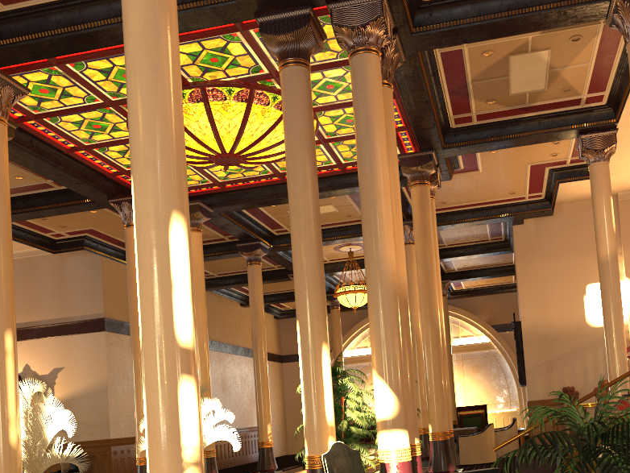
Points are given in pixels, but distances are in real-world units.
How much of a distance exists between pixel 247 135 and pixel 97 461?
1008 cm

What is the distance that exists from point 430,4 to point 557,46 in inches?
89.8

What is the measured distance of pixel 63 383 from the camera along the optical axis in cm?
1795

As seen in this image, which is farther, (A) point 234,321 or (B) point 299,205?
(A) point 234,321

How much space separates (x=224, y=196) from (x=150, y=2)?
10.2 metres

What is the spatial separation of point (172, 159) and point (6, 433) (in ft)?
17.9

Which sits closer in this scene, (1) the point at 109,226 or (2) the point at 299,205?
(2) the point at 299,205

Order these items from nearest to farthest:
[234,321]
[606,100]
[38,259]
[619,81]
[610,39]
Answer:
[610,39]
[619,81]
[606,100]
[38,259]
[234,321]

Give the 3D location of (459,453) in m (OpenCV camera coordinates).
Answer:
(3.28, 4.81, 14.99)

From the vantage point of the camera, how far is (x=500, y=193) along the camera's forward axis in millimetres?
16463

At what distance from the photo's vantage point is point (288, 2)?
8.43 metres

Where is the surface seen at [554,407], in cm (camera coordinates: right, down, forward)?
(606, 420, 1668)

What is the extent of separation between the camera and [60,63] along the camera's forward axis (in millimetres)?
9978

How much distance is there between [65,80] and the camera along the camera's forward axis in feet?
34.5

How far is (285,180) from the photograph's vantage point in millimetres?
14652

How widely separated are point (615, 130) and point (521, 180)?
3.48m

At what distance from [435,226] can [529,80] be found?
3363 millimetres

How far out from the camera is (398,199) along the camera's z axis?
8797 mm

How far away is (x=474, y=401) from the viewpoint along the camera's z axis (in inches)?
1095

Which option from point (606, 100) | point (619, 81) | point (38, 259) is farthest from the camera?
point (38, 259)

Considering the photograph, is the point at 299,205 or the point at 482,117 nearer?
the point at 299,205

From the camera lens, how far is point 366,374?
2935 cm

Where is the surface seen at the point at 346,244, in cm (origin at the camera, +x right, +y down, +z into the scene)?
(88, 24, 2010)
